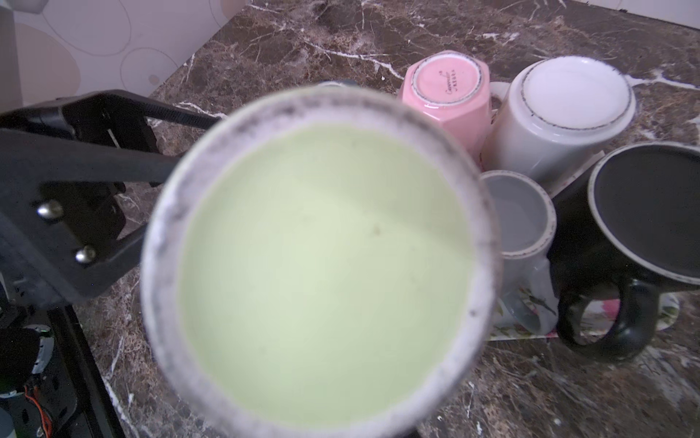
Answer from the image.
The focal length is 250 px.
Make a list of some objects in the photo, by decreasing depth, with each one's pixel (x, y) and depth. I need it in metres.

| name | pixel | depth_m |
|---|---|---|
| floral tray | [599, 316] | 0.200 |
| white mug | [557, 113] | 0.181 |
| pink mug | [451, 88] | 0.172 |
| white mug | [526, 213] | 0.140 |

